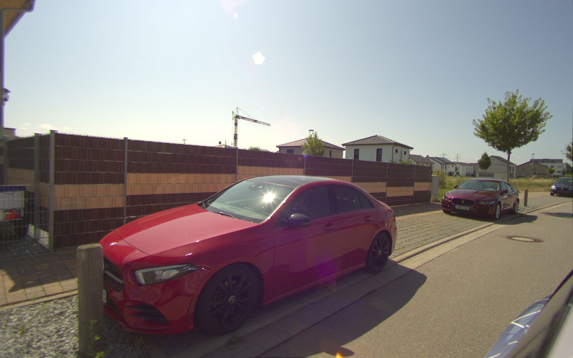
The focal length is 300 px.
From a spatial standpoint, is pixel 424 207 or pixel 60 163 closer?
pixel 60 163

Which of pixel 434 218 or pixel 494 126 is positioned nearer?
pixel 434 218

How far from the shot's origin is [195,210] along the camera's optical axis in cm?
357

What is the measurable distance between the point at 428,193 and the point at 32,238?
1530 cm

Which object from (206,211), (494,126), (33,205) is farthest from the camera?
(494,126)

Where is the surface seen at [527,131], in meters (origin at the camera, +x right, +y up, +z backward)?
(11.84, 2.05, -14.35)

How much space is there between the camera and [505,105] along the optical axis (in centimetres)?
1421

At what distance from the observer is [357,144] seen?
55.0 metres

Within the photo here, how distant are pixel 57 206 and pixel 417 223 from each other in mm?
8766

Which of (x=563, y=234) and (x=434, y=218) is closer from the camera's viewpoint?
(x=563, y=234)

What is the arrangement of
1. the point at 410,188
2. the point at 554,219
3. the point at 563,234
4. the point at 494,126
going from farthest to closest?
the point at 494,126 > the point at 410,188 > the point at 554,219 > the point at 563,234

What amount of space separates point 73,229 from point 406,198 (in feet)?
41.4

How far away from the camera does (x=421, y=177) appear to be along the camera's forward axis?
47.8ft

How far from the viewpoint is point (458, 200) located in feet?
36.7

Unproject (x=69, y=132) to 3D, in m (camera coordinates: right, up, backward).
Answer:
(-3.48, 0.67, -4.85)

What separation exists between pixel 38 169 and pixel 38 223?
0.93 m

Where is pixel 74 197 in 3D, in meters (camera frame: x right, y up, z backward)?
(-3.48, -0.35, -4.94)

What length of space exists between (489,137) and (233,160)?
49.0 ft

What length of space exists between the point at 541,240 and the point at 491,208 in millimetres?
3458

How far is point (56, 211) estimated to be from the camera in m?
4.79

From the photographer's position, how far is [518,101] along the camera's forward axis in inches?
575

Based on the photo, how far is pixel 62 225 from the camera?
15.8ft

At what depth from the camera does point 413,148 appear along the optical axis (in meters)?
58.9
